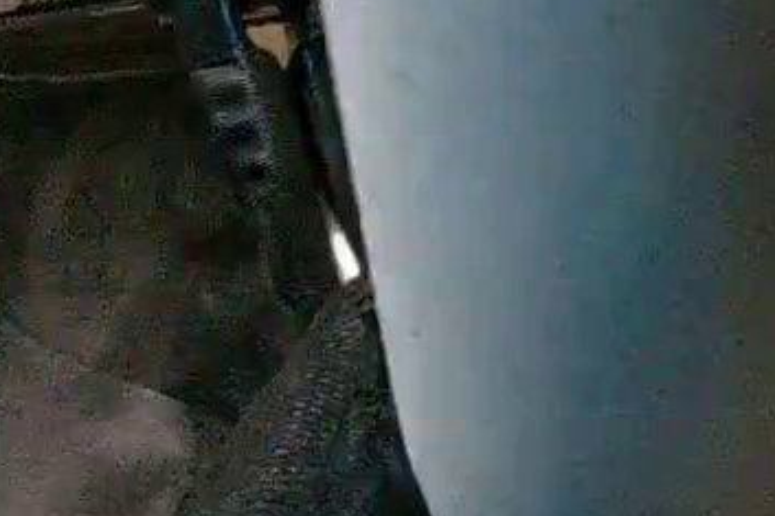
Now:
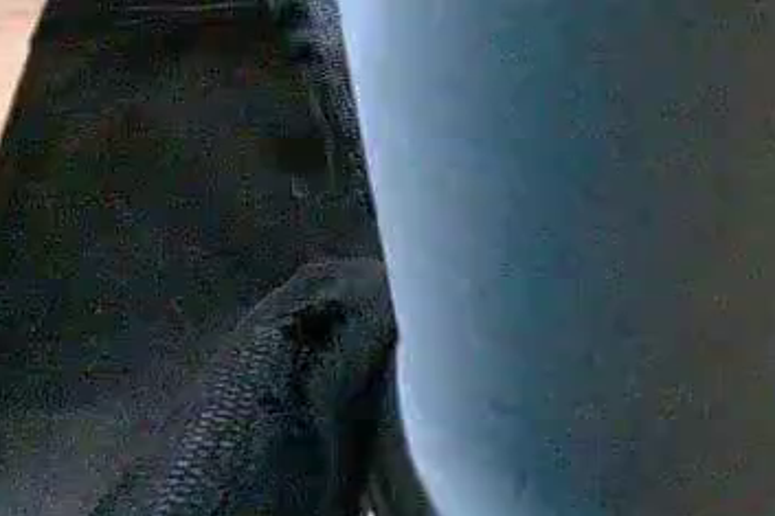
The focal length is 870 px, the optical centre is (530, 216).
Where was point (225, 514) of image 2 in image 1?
on the gripper
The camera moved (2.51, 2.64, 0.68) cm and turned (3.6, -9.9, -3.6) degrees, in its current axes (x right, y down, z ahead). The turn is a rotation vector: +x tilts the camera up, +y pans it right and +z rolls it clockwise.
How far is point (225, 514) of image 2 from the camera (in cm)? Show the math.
Same point in image 1: it moves with the camera, so can't triangulate
Depth by eye ≈ 6.1 cm
